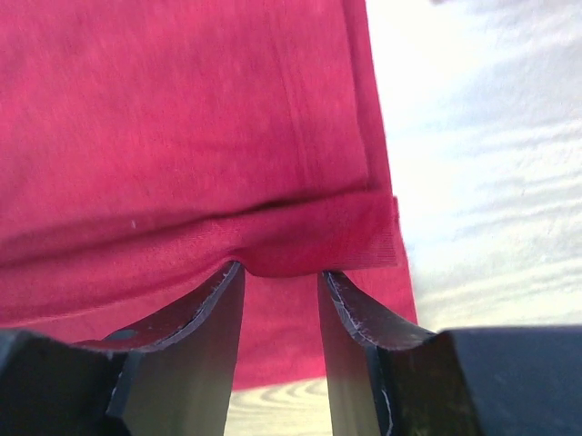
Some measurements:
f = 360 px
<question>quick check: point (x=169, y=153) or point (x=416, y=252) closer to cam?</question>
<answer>point (x=169, y=153)</answer>
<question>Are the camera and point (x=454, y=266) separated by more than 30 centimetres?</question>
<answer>no</answer>
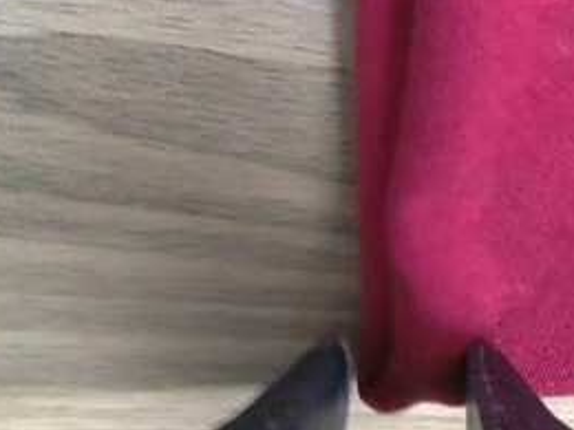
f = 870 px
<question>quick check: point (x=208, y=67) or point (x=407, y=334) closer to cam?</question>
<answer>point (x=208, y=67)</answer>
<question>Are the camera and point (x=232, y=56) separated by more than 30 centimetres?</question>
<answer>no</answer>
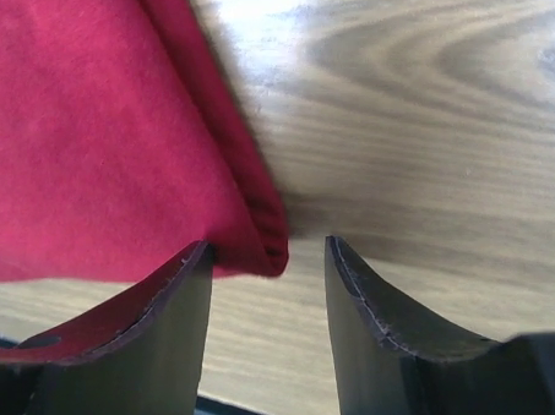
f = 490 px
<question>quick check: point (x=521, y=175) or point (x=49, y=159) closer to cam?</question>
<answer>point (x=521, y=175)</answer>
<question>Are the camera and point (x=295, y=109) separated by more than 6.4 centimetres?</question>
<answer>yes</answer>
